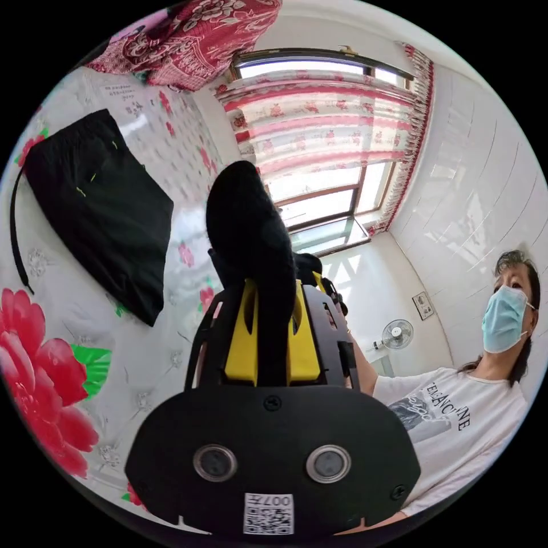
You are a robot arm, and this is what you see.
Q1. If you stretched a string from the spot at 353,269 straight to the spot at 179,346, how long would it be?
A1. 2.796 meters

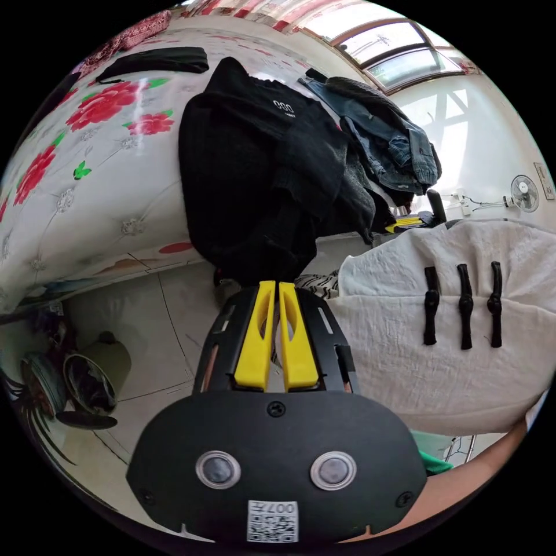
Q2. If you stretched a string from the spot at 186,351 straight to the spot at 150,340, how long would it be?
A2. 0.217 meters

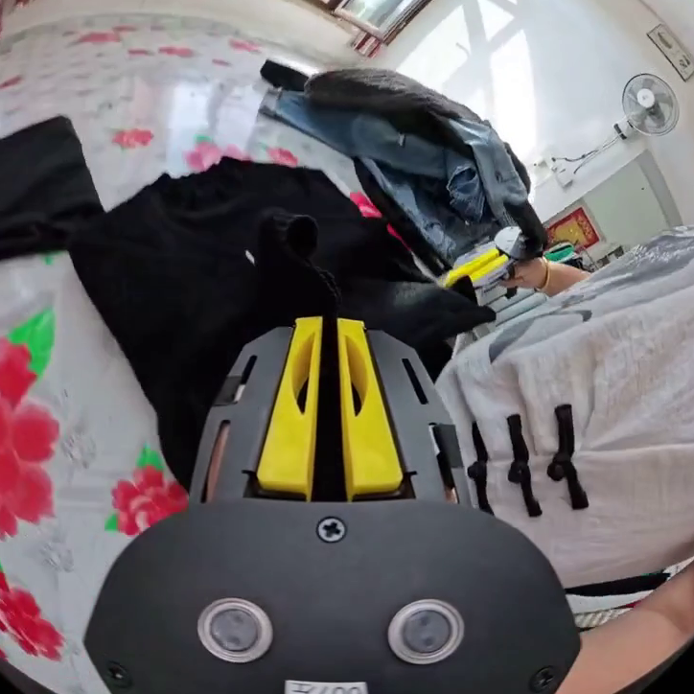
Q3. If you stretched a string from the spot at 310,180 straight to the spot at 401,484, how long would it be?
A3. 0.525 meters

